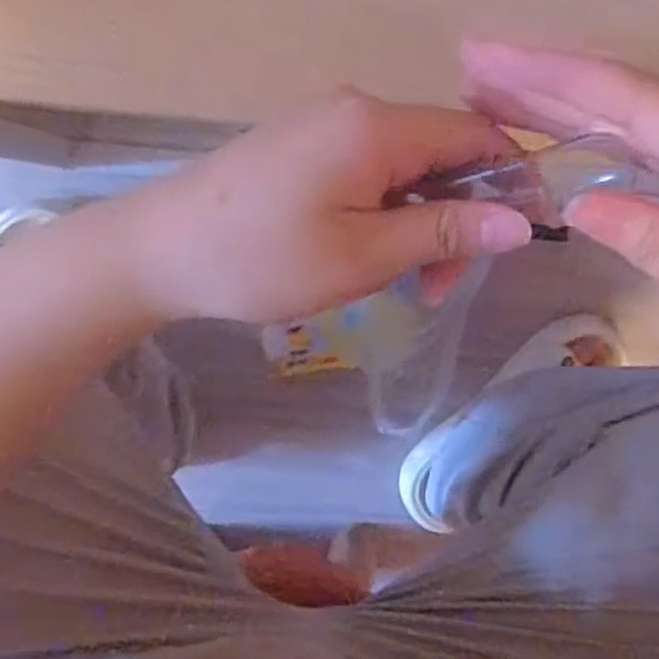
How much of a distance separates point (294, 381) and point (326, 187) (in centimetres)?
54.6

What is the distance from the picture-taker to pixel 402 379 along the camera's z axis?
0.752 m

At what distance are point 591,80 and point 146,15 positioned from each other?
18.6cm

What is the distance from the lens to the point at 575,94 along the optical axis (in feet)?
0.676

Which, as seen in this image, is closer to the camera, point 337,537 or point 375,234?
point 375,234

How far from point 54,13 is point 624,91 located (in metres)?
0.220

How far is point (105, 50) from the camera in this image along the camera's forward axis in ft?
1.009

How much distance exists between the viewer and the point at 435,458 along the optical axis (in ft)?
2.495

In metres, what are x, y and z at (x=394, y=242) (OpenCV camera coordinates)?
(0.020, -0.027, 0.234)

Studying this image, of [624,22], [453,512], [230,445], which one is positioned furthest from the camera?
[230,445]

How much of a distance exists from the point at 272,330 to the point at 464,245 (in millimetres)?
524

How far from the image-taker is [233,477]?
79.5cm

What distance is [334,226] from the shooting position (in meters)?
0.232

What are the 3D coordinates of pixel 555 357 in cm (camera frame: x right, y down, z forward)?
(22.2, 2.7, 73.2)

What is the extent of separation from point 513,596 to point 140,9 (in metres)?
0.355

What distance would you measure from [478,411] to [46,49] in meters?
0.521

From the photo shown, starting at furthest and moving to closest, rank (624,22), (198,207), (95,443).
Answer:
(95,443), (624,22), (198,207)

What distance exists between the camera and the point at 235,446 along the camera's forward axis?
2.577ft

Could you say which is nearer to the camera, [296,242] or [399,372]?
[296,242]

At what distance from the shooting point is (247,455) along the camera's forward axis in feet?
2.590

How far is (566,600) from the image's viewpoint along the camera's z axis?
41.0 cm

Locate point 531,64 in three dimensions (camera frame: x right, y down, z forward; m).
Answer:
(0.057, -0.075, 0.208)

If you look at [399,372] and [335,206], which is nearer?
[335,206]
